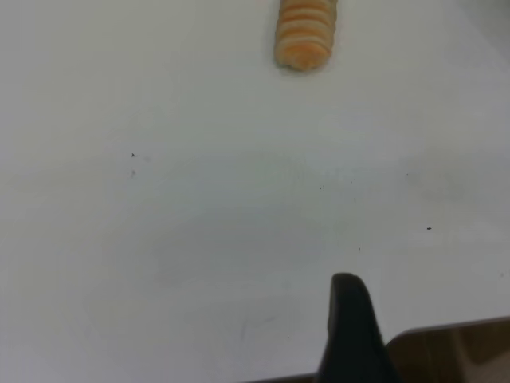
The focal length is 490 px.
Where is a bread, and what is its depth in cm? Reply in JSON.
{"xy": [305, 27], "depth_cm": 52.9}
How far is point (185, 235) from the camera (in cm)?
46.2
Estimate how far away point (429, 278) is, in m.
0.444
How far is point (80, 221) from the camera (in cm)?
46.9
